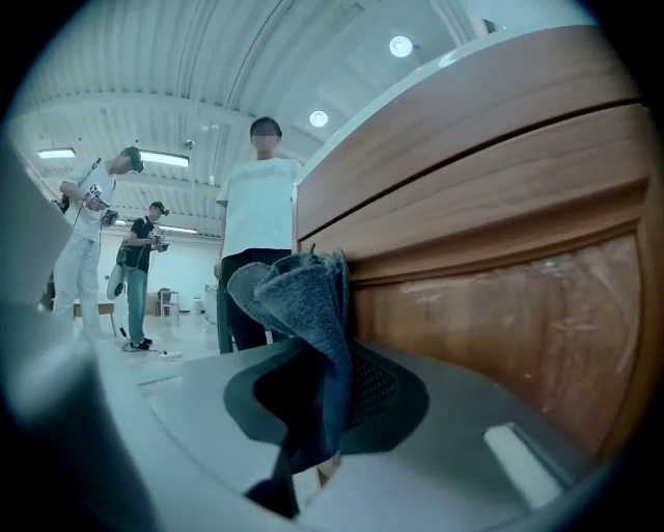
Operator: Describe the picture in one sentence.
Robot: A bluish-grey cloth is held up beside a brown wooden panel, while a few people stand in a bright room with a white ceiling behind it.
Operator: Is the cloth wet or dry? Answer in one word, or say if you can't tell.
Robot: Unknown
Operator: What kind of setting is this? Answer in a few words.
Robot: A large indoor room
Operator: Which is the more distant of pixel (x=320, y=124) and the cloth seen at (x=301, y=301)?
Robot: pixel (x=320, y=124)
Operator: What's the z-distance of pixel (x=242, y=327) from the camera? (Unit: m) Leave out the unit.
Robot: 0.584
